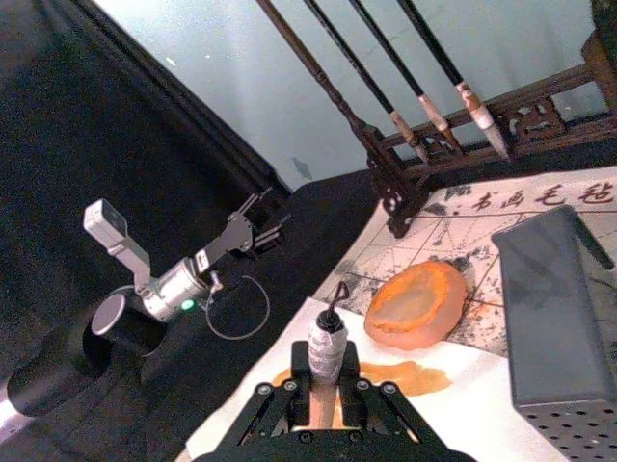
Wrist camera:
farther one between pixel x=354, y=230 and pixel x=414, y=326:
Pixel x=354, y=230
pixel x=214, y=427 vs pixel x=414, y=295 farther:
Pixel x=214, y=427
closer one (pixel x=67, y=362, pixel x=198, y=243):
Pixel x=67, y=362
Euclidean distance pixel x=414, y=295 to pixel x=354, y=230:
24.7 centimeters
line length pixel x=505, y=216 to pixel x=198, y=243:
81.7 centimeters
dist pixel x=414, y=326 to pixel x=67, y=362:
42.0 centimeters
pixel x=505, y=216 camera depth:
36.0 centimeters
